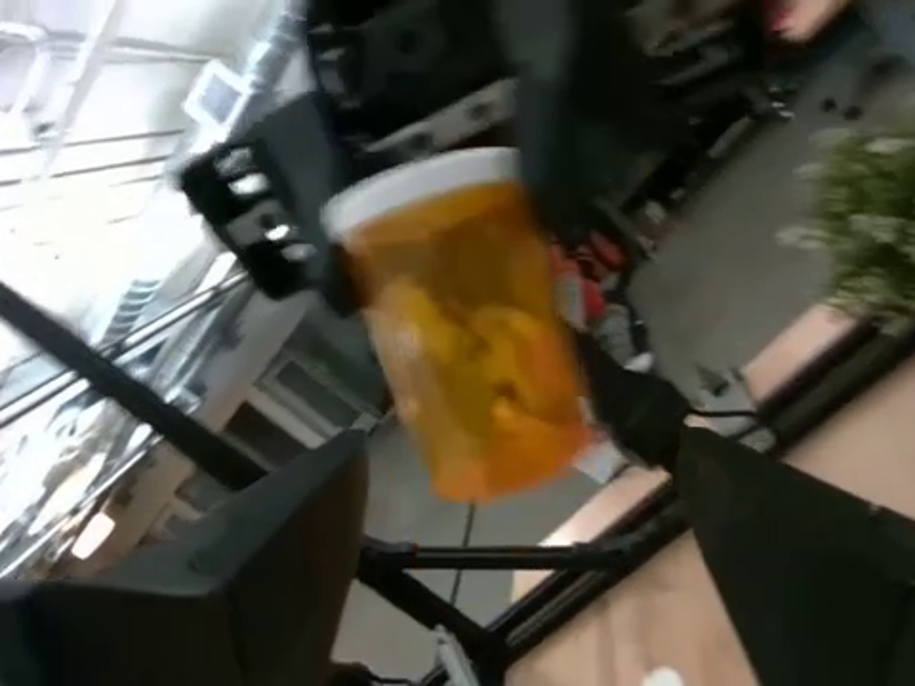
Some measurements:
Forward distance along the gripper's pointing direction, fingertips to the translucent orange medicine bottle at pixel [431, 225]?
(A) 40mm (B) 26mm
B
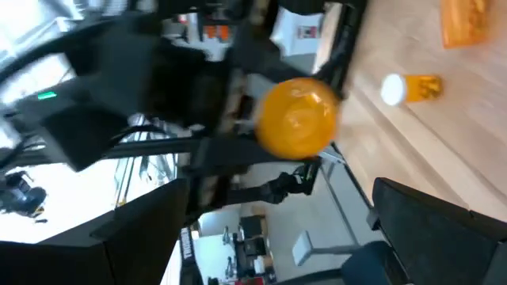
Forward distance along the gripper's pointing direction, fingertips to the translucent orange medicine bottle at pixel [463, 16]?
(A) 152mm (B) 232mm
B
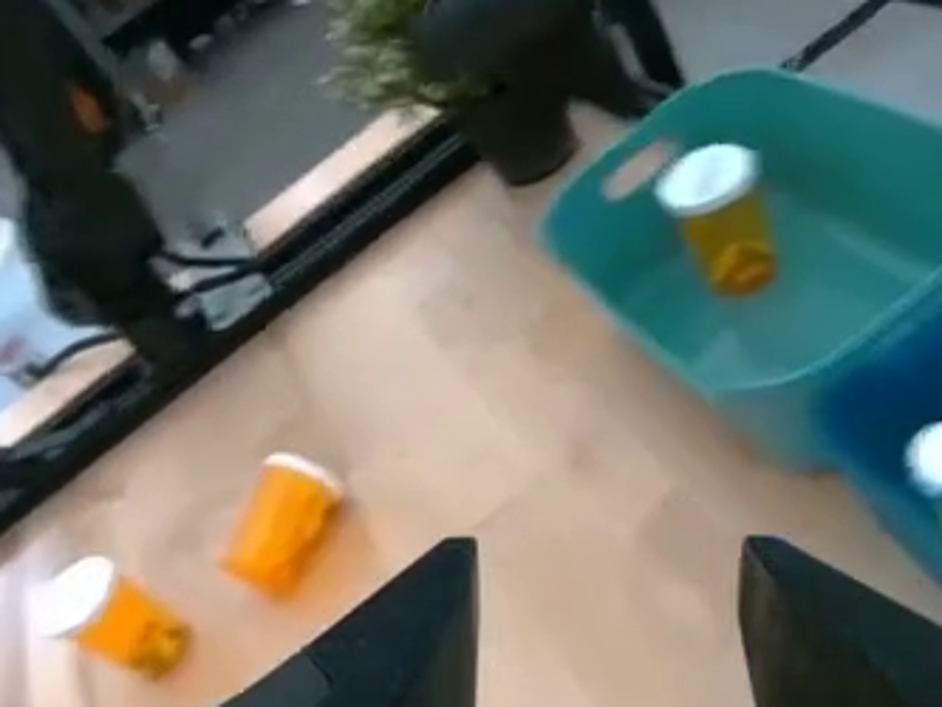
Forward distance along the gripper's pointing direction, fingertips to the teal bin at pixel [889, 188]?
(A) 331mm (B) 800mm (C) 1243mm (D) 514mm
A
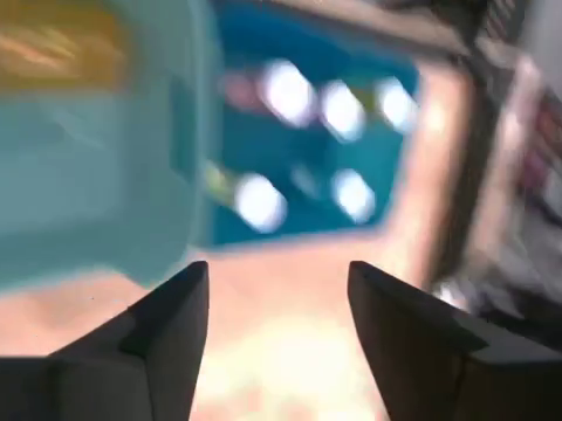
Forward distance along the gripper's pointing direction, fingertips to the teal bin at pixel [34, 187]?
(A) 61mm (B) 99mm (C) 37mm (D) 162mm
B
